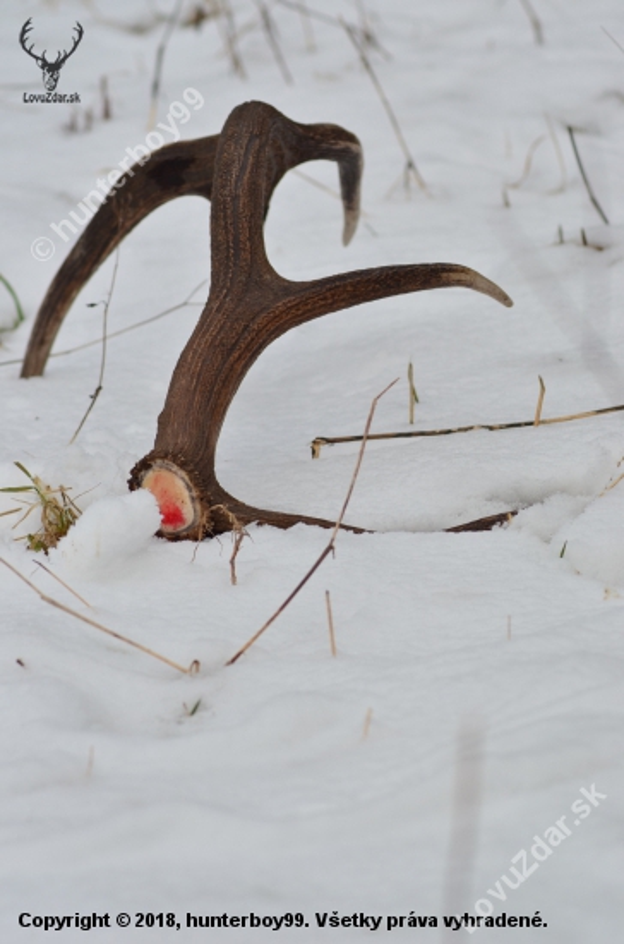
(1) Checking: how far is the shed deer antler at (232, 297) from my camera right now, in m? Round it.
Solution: The shed deer antler at (232, 297) has a depth from the camera of 1.16m.
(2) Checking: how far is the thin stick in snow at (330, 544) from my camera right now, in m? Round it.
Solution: The thin stick in snow at (330, 544) has a depth from the camera of 0.98m.
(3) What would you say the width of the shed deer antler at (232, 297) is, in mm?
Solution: The physical width of the shed deer antler at (232, 297) comes out to 353mm.
